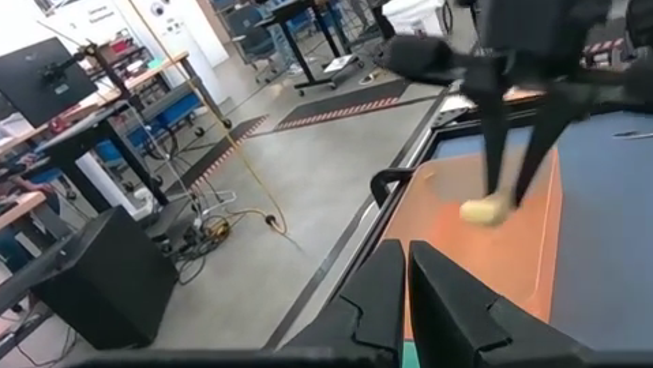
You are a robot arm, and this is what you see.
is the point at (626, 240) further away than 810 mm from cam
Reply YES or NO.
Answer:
NO
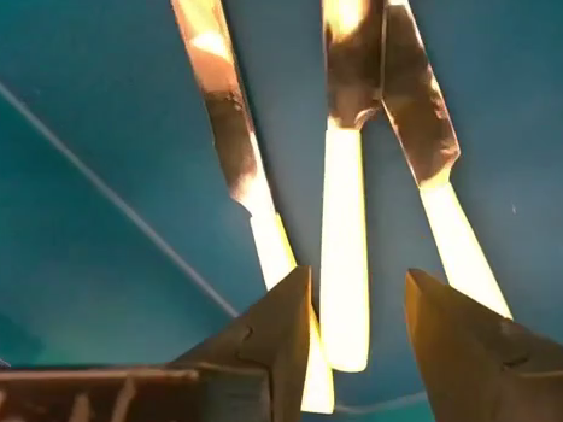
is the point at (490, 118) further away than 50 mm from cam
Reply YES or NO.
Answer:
YES
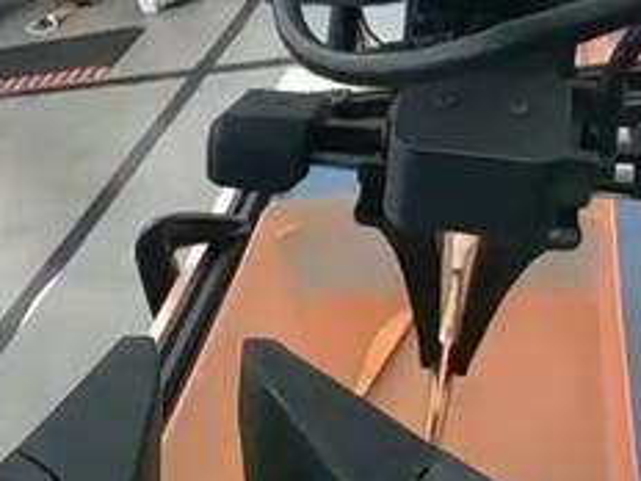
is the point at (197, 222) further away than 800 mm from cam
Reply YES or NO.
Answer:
NO
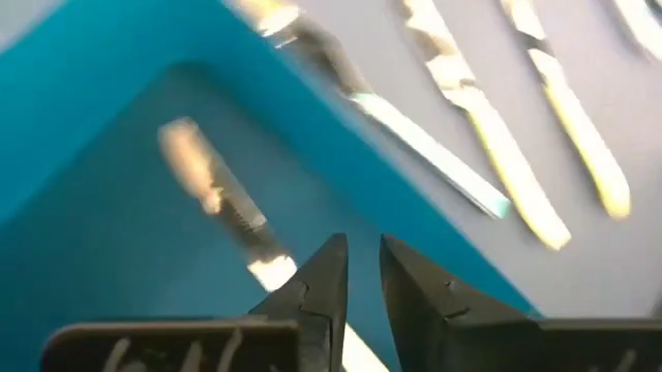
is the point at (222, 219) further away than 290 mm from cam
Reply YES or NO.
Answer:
NO
